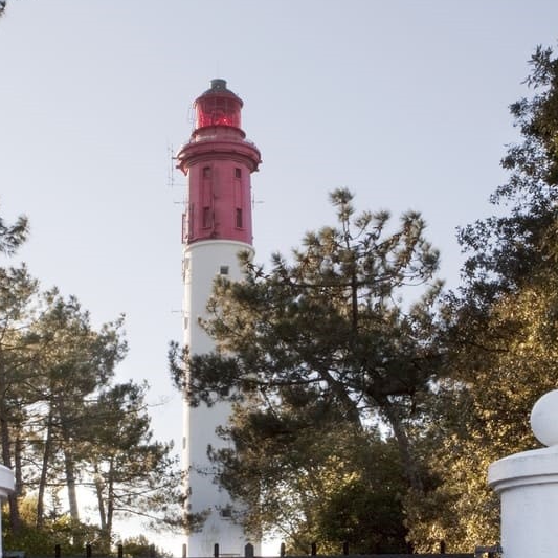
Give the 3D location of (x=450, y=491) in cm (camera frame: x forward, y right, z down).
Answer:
(1614, 194, 240)

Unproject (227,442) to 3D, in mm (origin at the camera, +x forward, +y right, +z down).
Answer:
(28928, -1046, 3324)

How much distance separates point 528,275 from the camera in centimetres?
1786

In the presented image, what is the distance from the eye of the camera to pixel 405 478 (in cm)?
2168

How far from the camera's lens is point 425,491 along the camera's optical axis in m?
21.4

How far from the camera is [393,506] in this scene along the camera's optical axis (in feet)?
75.2

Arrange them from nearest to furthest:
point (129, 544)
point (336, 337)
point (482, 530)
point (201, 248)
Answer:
1. point (482, 530)
2. point (336, 337)
3. point (129, 544)
4. point (201, 248)

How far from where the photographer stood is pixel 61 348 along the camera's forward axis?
1032 inches

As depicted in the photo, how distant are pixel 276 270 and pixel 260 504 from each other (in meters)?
4.46

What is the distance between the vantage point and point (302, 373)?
2247 centimetres

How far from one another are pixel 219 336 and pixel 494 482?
57.8ft

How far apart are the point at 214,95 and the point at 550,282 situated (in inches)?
792

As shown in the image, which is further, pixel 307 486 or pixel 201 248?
pixel 201 248

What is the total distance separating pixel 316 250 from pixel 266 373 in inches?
88.8

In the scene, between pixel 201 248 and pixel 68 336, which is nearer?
pixel 68 336

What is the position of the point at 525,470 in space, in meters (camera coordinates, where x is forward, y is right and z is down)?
(6.31, 1.09, 0.85)

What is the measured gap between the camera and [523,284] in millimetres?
17010

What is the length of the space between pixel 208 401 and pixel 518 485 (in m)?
17.2

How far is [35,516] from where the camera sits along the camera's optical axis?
2885 cm

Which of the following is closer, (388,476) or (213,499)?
(388,476)

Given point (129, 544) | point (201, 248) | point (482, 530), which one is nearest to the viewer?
point (482, 530)

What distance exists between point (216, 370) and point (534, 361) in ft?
33.0

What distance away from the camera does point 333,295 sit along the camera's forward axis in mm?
22910
